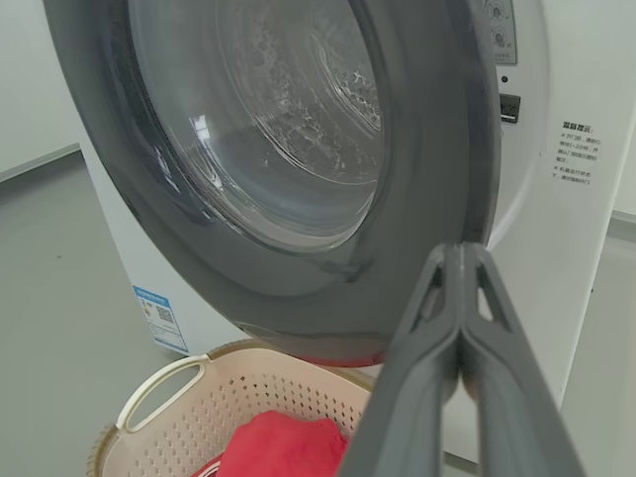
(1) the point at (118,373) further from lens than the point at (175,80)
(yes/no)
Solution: Yes
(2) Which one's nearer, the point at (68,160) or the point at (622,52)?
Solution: The point at (622,52)
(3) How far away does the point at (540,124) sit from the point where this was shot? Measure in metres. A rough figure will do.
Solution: Roughly 0.31 meters
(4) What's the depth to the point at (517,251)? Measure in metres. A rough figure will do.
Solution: Roughly 0.37 meters
